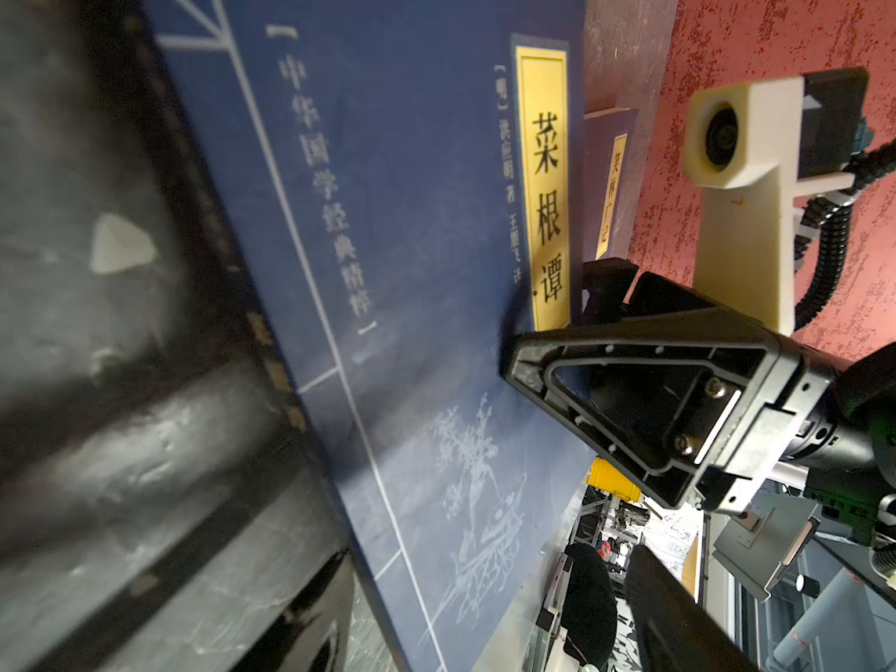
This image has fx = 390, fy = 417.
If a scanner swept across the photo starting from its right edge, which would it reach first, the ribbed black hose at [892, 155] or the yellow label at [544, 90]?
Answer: The ribbed black hose
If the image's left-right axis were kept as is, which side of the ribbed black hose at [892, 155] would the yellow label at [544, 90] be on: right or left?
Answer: Left
